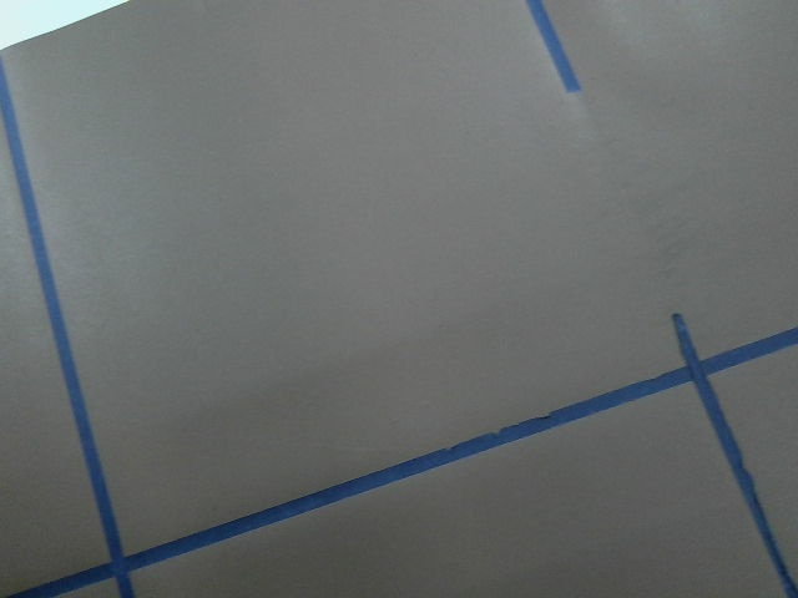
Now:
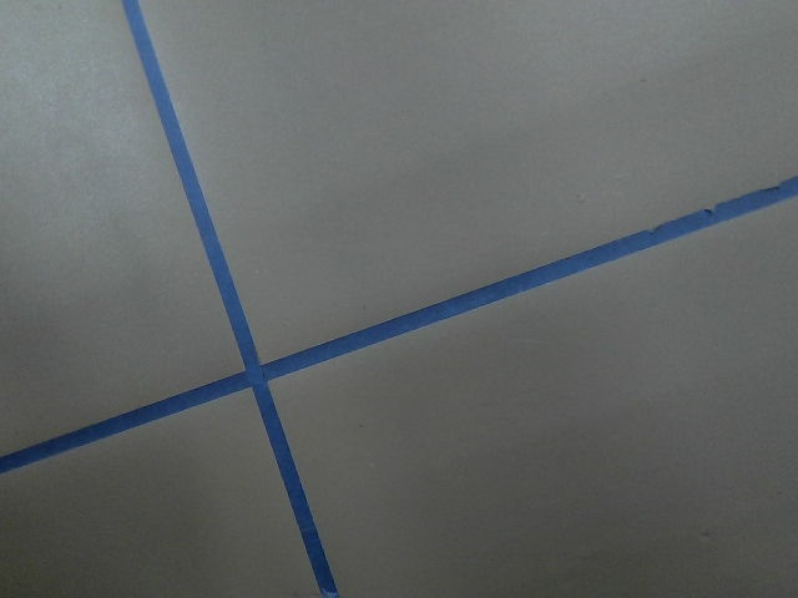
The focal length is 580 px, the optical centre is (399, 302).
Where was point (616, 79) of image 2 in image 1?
[422, 323]
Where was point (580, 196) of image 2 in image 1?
[393, 418]
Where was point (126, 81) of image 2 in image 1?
[29, 305]
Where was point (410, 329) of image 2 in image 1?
[252, 529]
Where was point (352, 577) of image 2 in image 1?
out of view
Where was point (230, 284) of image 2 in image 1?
[102, 484]
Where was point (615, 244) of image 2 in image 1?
[420, 460]
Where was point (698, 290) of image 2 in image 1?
[487, 501]
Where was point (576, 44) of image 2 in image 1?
[392, 293]
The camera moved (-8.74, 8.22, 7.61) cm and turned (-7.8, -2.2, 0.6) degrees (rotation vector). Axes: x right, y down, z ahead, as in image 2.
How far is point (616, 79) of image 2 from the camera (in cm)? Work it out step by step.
Same point in image 1: (422, 323)
Lens distortion: small
Corrected for the turn = (422, 323) rotated by (7.8, 2.2, -0.6) degrees = (444, 243)
Parallax in x = 444 − 616 = -172 px
Pixels from centre = 444 − 399 = 45 px
Depth = (focal length × move right − pixels from centre × move ahead) / parallax = (580 × (-8.74) − 45 × 7.61) / (-172) = (-5069.2 − 342.45) / (-172) = -5411.65 / (-172) = 31.5 cm
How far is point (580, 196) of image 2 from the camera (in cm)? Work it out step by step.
Same point in image 1: (393, 418)
Lens distortion: small
Corrected for the turn = (393, 418) rotated by (7.8, 2.2, -0.6) degrees = (416, 338)
Parallax in x = 416 − 580 = -164 px
Pixels from centre = 416 − 399 = 17 px
Depth = (focal length × move right − pixels from centre × move ahead) / parallax = (580 × (-8.74) − 17 × 7.61) / (-164) = (-5069.2 − 129.37) / (-164) = -5198.57 / (-164) = 31.7 cm
